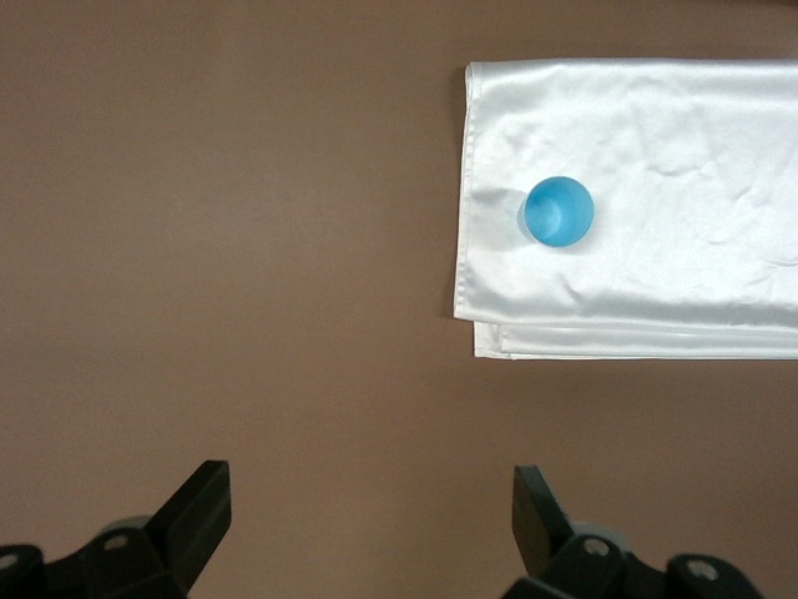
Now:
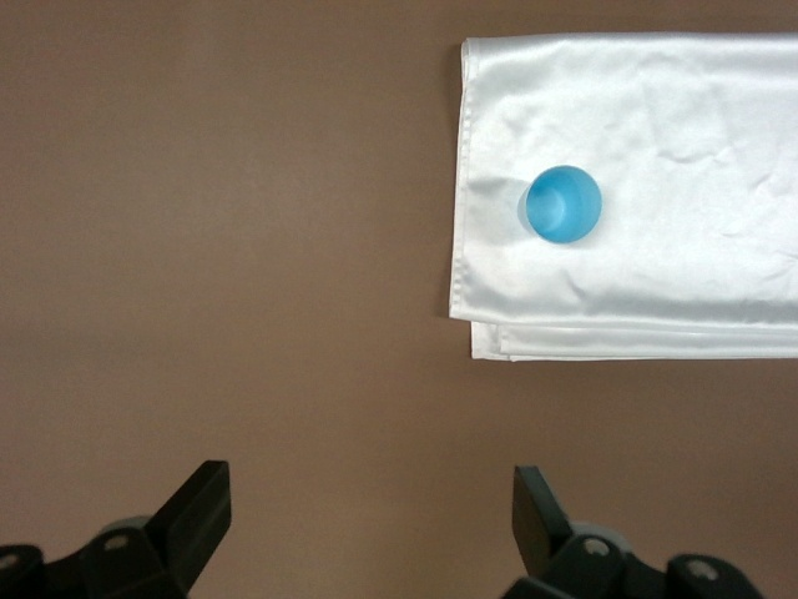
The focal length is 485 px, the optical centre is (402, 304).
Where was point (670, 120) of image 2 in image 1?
[657, 137]
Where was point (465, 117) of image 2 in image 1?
[469, 133]
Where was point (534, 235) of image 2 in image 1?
[532, 241]
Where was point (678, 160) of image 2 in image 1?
[666, 173]
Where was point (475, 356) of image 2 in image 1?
[478, 354]
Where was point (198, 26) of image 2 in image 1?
[226, 50]
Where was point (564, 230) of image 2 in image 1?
[560, 236]
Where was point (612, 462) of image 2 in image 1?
[608, 457]
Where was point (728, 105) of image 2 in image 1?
[710, 124]
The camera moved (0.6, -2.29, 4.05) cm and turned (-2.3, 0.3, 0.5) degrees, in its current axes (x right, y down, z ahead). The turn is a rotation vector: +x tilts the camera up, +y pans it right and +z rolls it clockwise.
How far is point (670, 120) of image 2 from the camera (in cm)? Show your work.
In image 1: (657, 137)
Lens distortion: small
With the camera's turn undone = (657, 137) rotated by (2.3, -0.3, -0.5) degrees = (656, 113)
Disparity in x = 656 − 670 = -14 px
Pixels from centre = 656 − 402 = 254 px
Depth = (focal length × move right − pixels from centre × move ahead) ÷ disparity = (485 × 0.6 − 254 × 4.05) ÷ (-14) = (291 − 1028.7) ÷ (-14) = -737.7 ÷ (-14) = 52.7 cm
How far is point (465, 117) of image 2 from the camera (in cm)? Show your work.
In image 1: (469, 133)
Lens distortion: small
With the camera's turn undone = (469, 133) rotated by (2.3, -0.3, -0.5) degrees = (466, 110)
Disparity in y = 110 − 117 = -7 px, too small to triangulate
Estimated depth ≈ 52.9 cm
